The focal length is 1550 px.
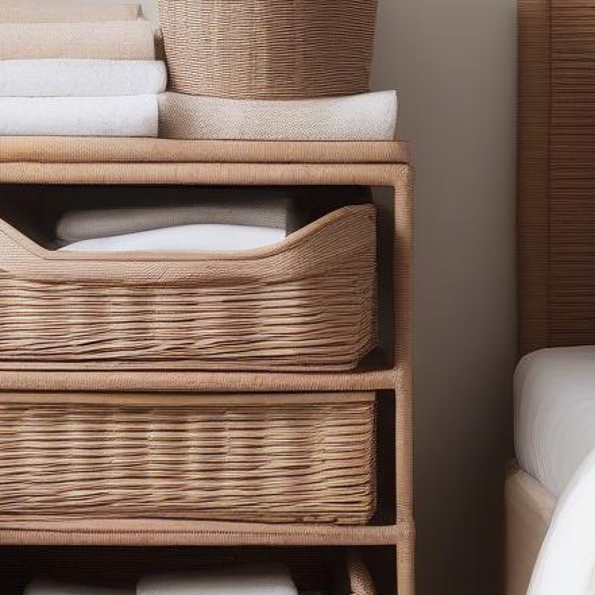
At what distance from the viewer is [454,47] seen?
2.40 meters

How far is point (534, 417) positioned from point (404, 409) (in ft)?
0.74

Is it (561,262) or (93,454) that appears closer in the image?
(93,454)

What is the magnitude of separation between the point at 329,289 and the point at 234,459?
0.25 metres

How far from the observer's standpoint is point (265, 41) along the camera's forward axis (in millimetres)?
1982

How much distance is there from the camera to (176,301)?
1.98 m

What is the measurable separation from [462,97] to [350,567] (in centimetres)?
73

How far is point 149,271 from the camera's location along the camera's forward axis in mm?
1951

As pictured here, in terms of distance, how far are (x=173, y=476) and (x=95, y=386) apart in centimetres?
16

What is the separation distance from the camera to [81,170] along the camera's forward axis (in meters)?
1.96

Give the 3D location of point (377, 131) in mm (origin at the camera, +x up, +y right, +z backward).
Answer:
(216, 104, -2024)

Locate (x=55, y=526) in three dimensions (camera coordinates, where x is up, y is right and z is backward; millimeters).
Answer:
(-296, -313, -2032)

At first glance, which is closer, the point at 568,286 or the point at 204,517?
the point at 204,517

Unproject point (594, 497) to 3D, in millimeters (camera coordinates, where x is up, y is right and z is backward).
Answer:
(-203, 304, -1651)

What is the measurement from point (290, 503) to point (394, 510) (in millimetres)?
217

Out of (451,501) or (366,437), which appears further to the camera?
(451,501)

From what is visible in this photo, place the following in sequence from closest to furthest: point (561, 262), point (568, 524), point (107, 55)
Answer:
point (568, 524), point (107, 55), point (561, 262)

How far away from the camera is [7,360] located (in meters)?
2.01

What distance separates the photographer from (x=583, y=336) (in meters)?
2.43

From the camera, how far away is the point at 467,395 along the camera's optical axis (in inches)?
97.4

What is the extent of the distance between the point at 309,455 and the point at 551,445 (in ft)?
1.03

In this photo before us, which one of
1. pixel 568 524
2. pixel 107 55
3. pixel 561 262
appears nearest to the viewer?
pixel 568 524

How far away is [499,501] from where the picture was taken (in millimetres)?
2473
